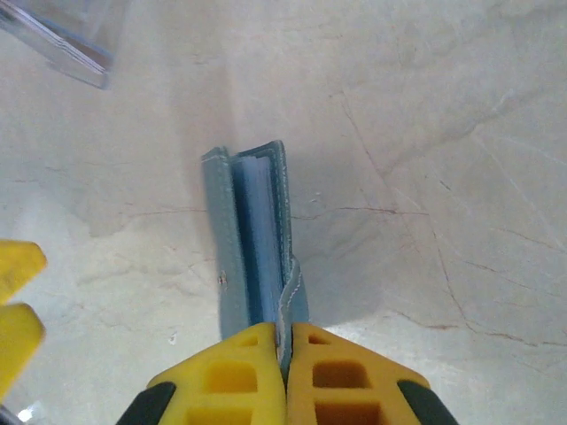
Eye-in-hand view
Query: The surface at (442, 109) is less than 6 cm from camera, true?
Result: no
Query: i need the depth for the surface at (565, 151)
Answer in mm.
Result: 123 mm
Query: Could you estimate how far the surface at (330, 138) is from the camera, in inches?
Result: 6.3 in
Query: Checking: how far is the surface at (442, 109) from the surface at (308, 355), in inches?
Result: 4.5 in
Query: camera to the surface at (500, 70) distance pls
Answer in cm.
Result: 12.8 cm
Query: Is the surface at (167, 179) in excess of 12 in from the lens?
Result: no
